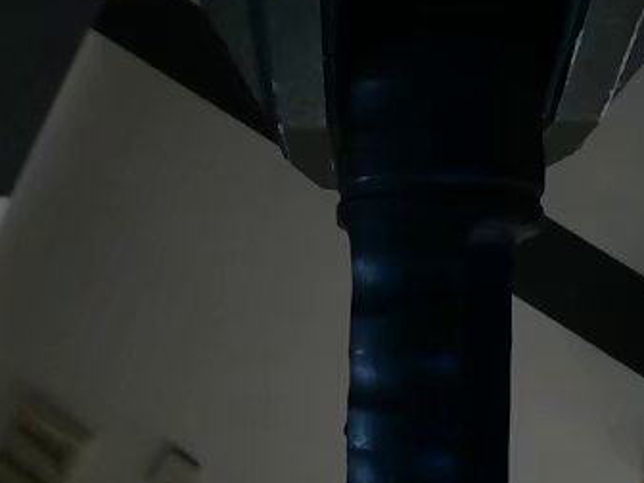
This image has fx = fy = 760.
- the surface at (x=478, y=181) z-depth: 6.6 centimetres.
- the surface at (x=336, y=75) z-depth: 7.0 centimetres.
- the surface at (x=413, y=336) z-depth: 6.7 centimetres.
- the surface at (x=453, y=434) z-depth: 6.5 centimetres.
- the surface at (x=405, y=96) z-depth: 6.6 centimetres.
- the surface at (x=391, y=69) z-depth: 6.6 centimetres.
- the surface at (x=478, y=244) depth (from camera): 6.7 centimetres.
